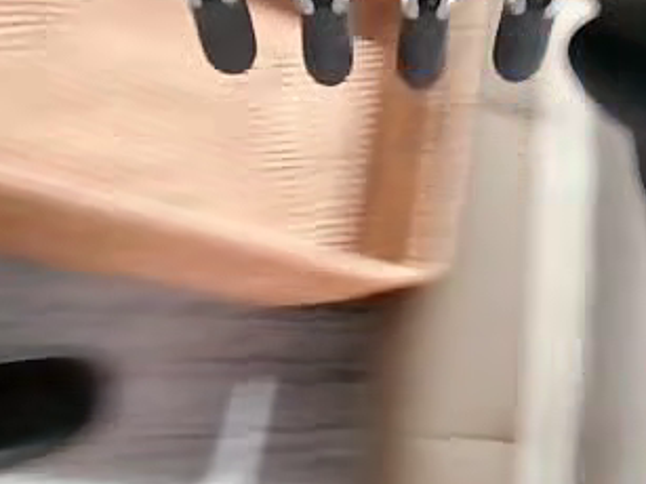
How far away does the spot at pixel (640, 41) sit from the point where this was shot? I need it in centimetres. Return JSON. -> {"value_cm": 7.1}
Is it the spot at pixel (344, 68) or the spot at pixel (163, 51) that's closer to the camera? Return JSON. -> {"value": "spot at pixel (344, 68)"}
Which of these is closer to the viewer: the spot at pixel (87, 81) or the spot at pixel (630, 30)? Return JSON. -> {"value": "spot at pixel (630, 30)"}
Guess how far the spot at pixel (177, 76) is from the lens. I need it in centimetres. Return JSON. -> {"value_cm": 49.4}
How far apart, point to point, are the spot at pixel (630, 30) and the spot at pixel (415, 354)? I need it in centimetres. Return JSON. -> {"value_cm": 37.6}
